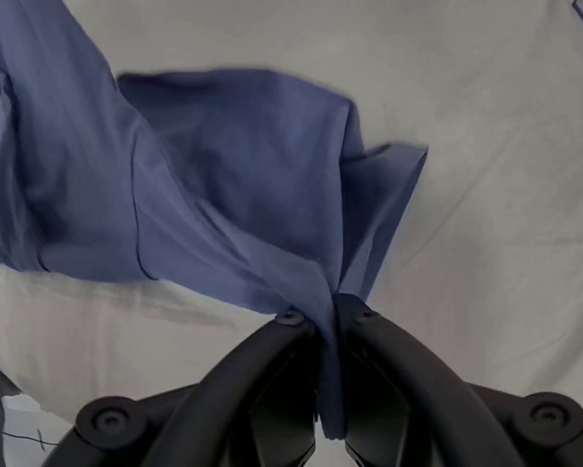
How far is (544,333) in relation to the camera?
0.405ft

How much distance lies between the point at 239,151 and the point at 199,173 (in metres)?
0.03

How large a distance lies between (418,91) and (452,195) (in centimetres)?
8.1

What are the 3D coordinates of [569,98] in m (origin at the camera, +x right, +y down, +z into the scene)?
(0.229, -0.100, 0.154)

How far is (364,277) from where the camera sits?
0.15 meters

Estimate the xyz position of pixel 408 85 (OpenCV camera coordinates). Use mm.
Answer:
(82, -103, 181)

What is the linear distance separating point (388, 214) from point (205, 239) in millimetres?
102

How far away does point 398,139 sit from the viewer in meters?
0.17

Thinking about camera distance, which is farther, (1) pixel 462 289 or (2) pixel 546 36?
(2) pixel 546 36

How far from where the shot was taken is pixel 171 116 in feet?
0.65

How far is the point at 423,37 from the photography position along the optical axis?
0.19 metres

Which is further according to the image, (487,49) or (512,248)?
(487,49)

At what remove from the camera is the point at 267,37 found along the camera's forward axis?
8.50 inches

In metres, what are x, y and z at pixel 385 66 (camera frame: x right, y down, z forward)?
(0.068, -0.123, 0.189)

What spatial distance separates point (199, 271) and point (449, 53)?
24.2cm

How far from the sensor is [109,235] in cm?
18.7

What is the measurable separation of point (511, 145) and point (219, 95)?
0.690 ft

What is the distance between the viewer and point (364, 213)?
160 millimetres

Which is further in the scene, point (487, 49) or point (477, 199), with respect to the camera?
point (487, 49)

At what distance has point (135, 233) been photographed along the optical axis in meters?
0.18

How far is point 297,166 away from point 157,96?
0.455 ft
